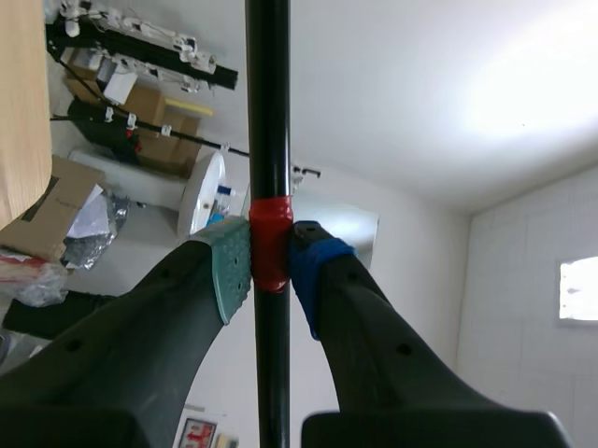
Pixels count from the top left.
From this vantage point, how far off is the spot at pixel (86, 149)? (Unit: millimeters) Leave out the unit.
2031
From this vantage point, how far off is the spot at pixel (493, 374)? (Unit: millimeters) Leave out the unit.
2049
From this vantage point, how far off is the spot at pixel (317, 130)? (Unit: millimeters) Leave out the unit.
2096
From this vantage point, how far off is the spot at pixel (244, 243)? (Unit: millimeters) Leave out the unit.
115
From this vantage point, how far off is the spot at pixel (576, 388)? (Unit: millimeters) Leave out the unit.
1561
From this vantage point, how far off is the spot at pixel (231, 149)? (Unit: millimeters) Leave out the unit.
1554
